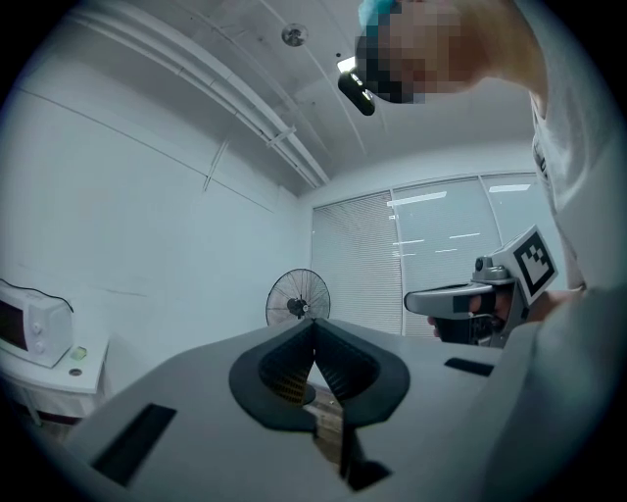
distance camera pixel (x=194, y=283)
In meters, please. Answer: 1.02
Would pixel (x=392, y=169) be farther from the viewpoint than pixel (x=396, y=326)? (yes/no) Answer: Yes.
Which is nearer to us in this shot, pixel (x=233, y=201) or pixel (x=338, y=154)? Answer: pixel (x=233, y=201)
Between pixel (x=194, y=283) and pixel (x=392, y=169), how far is it in meters? Answer: 2.56
What's the camera's distance to pixel (x=379, y=318) in meters? Answer: 1.45
what is distance of pixel (x=315, y=293) to the camera
In meters, please. Answer: 1.54
